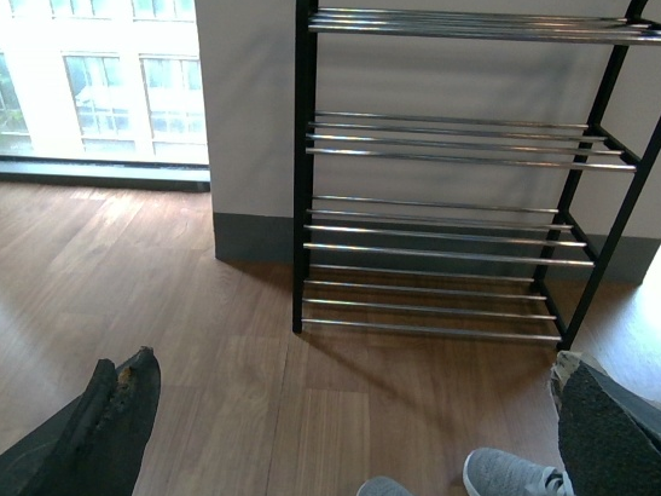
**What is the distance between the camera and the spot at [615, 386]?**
3.4 inches

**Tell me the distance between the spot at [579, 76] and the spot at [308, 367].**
25.1 inches

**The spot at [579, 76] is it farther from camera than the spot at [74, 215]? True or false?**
false

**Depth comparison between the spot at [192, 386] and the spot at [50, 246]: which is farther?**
the spot at [50, 246]

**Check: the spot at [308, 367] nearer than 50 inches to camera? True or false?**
true

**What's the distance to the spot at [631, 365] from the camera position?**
32.3 inches

